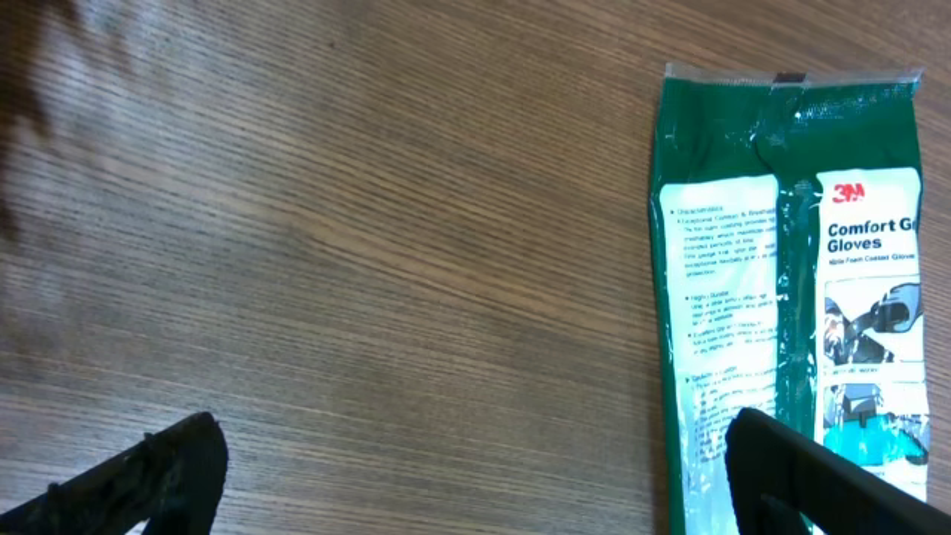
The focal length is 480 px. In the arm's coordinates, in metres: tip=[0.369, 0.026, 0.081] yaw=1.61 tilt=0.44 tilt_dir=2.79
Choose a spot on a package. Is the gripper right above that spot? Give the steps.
Package: at (788, 179)
Where the gripper would land: (430, 343)
Gap right in the image ≈ 0.149 m
Gap up in the image ≈ 0.068 m
Image right, in the arm's axes = (cos(yaw), sin(yaw)) = (cos(1.61), sin(1.61)) = (-0.039, 0.999)
Image up, in the arm's axes = (-sin(yaw), cos(yaw)) = (-0.999, -0.039)
Move = gap right × image right + gap up × image up = 0.149 × (-0.039, 0.999) + 0.068 × (-0.999, -0.039) = (-0.074, 0.146) m
Goal = tip + move = (0.369, 0.026) + (-0.074, 0.146) = (0.295, 0.172) m
Distance to move = √((-0.074)² + 0.146²) = 0.164 m
Lined up (within 0.02 m)? 0.164 ≥ 0.02, so no
